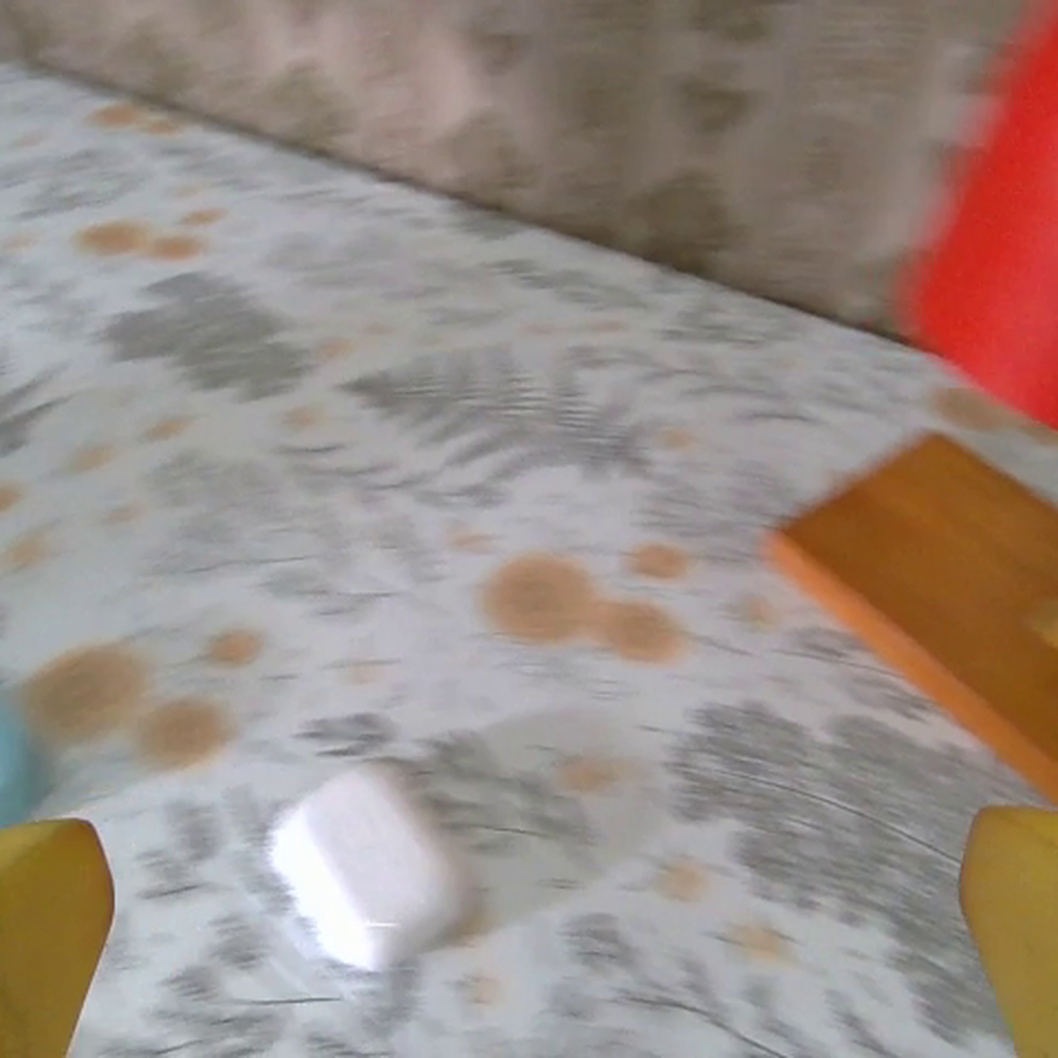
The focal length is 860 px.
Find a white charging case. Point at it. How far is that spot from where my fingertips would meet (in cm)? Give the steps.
Where the fingertips would meet: at (537, 856), depth: about 9.3 cm
White charging case: at (380, 882), depth: about 24.9 cm
Ahead = object depth - fingertip depth = 24.9 - 9.3 = 15.6 cm
Right of the fingertips: about -4.4 cm
Down from the fingertips: about 6.7 cm
Straight-line distance = sqrt(ahead^2 + right^2 + down^2) = sqrt(15.6^2 + (-4.4)^2 + 6.7^2) = 17.5 cm
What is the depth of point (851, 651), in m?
0.343
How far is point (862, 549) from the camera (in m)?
0.358
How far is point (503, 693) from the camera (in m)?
0.320
